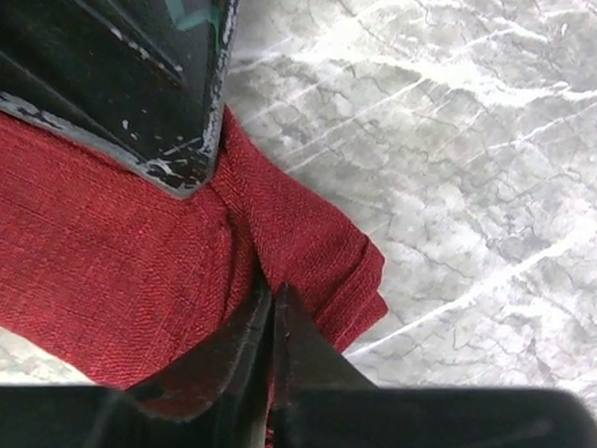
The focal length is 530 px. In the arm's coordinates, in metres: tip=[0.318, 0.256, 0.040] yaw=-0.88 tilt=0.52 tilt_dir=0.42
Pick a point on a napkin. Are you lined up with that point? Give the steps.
Napkin: at (26, 248)
Going straight down, the gripper lands at: (268, 277)
Offset right in the image ≈ -0.069 m
Offset up in the image ≈ 0.013 m
Image right, in the arm's axes = (cos(yaw), sin(yaw)) = (cos(-0.88), sin(-0.88)) = (0.637, -0.771)
Image up, in the arm's axes = (-sin(yaw), cos(yaw)) = (0.771, 0.637)
Move = offset right · image right + offset up · image up = -0.069 · (0.637, -0.771) + 0.013 · (0.771, 0.637) = (-0.034, 0.061) m
Goal = tip + move = (0.318, 0.256) + (-0.034, 0.061) = (0.284, 0.317) m
Length of the move = √((-0.034)² + 0.061²) = 0.070 m
Lined up (within 0.02 m)? 0.070 ≥ 0.02, so no
